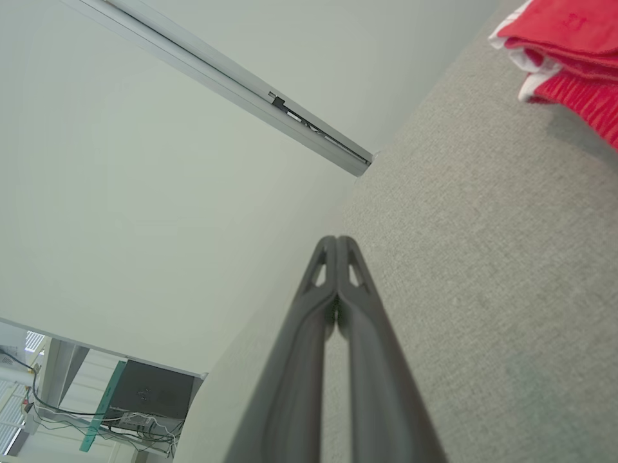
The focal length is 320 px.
Input: What distance separates the spot at pixel 136,243 from the camera in inches? Roughly is fine.
Output: Approx. 34 inches.
Input: Tell me the distance from the viewpoint to the spot at pixel 207,412. In inches, please. Roughly is fine.
Output: Approx. 22 inches.
Input: distance camera the spot at pixel 138,271
In inches, please. Roughly is fine.
Output: Approx. 36 inches.
Input: nearer the camera? the spot at pixel 431,285 or the spot at pixel 517,326
Output: The spot at pixel 517,326.
Input: Judging from the image, how far is the spot at pixel 136,243 from the spot at pixel 138,271 in inches? Roughly is fine.
Output: Approx. 4 inches.
Input: The spot at pixel 0,294 nearer to the lens than the spot at pixel 590,404?
Output: No.
